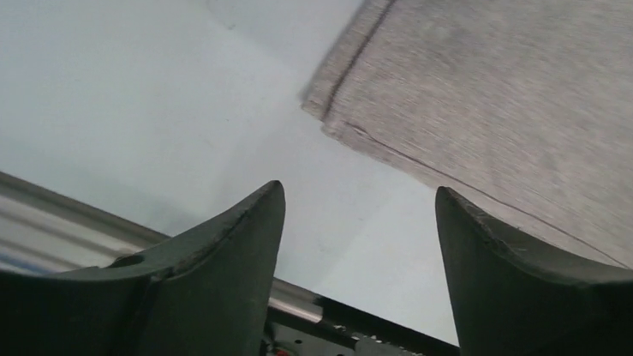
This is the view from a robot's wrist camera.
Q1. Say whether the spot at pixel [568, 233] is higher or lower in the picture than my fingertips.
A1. lower

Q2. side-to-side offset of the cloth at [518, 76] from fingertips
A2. right by 0.080 m

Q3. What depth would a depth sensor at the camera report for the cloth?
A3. ~0.181 m

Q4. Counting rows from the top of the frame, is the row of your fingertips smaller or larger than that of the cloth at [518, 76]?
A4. larger

